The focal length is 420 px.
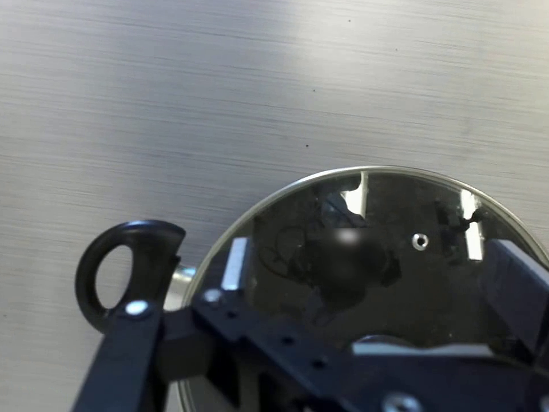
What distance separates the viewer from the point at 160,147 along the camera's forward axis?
0.368 m

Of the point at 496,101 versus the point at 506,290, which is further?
the point at 496,101

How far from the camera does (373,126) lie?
359 millimetres

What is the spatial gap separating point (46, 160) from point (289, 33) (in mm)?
236

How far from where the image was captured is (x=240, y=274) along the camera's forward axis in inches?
5.04

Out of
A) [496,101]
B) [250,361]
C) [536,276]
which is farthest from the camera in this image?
[496,101]

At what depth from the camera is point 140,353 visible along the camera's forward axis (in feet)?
0.304

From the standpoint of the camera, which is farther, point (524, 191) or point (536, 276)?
point (524, 191)

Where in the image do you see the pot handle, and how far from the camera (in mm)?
[158,252], 272 mm

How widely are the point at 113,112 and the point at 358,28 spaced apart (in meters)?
0.220

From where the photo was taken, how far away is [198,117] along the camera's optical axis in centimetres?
36.5

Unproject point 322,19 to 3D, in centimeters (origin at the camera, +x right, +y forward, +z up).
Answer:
(4.1, 35.2, 15.6)

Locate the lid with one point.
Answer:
(436,291)

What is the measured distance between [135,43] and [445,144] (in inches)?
10.99

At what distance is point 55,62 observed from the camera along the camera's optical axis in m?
0.366

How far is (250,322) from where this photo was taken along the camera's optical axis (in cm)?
10.2

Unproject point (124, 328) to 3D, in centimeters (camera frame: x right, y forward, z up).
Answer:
(-3.6, 10.1, -2.9)

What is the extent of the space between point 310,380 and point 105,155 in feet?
1.105

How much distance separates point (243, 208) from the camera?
371 mm
